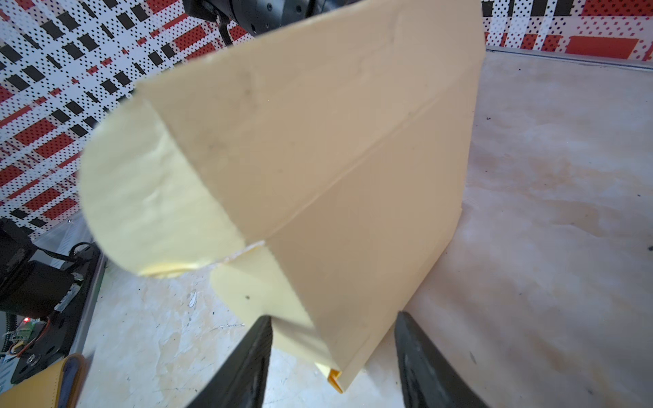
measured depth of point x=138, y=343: 266 mm.
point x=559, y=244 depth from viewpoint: 181 mm.
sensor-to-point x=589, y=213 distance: 186 mm.
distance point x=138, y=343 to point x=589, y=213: 464 mm.
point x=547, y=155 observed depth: 229 mm.
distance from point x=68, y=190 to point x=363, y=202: 787 mm.
